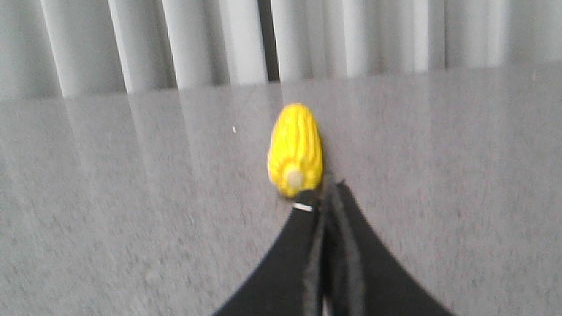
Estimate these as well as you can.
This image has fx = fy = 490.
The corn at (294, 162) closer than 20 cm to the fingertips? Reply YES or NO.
NO

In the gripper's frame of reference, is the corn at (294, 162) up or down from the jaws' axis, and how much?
down by 13.6 cm

